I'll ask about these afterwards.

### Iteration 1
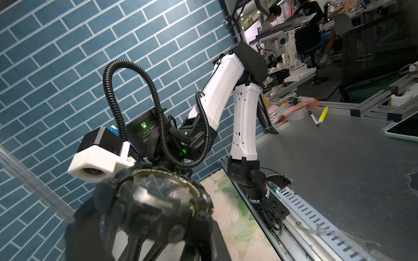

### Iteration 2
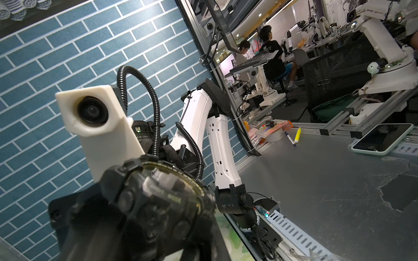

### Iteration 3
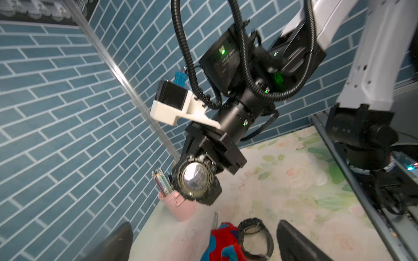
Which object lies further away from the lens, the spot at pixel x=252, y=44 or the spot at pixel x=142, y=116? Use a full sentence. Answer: For the spot at pixel x=252, y=44 versus the spot at pixel x=142, y=116, the deeper object is the spot at pixel x=142, y=116.
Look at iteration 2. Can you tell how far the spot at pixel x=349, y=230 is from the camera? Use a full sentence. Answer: The spot at pixel x=349, y=230 is at a depth of 313 millimeters.
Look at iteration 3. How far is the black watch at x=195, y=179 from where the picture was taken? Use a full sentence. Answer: As far as I can tell, the black watch at x=195, y=179 is 184 millimeters from the camera.
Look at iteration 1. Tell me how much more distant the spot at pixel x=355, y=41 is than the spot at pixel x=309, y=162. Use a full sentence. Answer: How much farther the spot at pixel x=355, y=41 is than the spot at pixel x=309, y=162 from the camera: 536 millimeters.
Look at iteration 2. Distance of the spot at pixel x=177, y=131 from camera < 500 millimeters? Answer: Yes.
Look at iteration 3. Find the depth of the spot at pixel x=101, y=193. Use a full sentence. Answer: The range from the camera to the spot at pixel x=101, y=193 is 568 millimeters.
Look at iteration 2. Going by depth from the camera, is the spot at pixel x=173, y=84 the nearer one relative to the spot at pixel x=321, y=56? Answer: Yes.
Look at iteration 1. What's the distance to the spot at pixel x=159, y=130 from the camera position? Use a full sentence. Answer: The estimated depth of the spot at pixel x=159, y=130 from the camera is 240 millimeters.
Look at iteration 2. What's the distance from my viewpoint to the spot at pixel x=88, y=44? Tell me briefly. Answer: The depth of the spot at pixel x=88, y=44 is 498 millimeters.
